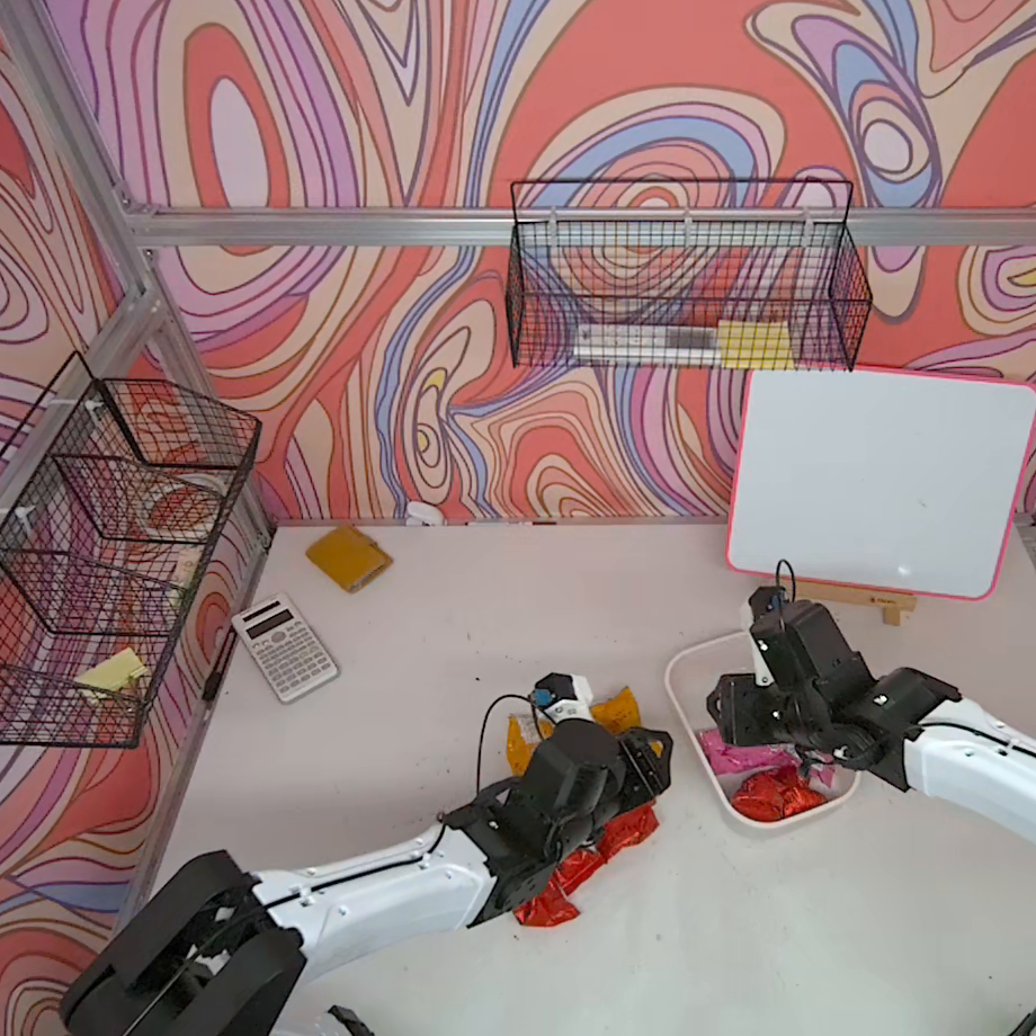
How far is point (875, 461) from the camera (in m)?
1.017
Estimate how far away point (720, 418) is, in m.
1.138
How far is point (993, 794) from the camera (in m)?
0.534
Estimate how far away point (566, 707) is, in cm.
78.5
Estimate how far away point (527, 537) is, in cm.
124.1
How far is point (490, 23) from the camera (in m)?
0.792
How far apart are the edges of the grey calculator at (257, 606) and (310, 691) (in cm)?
15.6
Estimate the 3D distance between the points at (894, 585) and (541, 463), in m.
0.516
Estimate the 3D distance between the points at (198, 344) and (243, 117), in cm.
29.1
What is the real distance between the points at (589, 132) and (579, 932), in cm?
83.6
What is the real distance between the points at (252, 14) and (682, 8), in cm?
40.6
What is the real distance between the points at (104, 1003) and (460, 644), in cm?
66.8
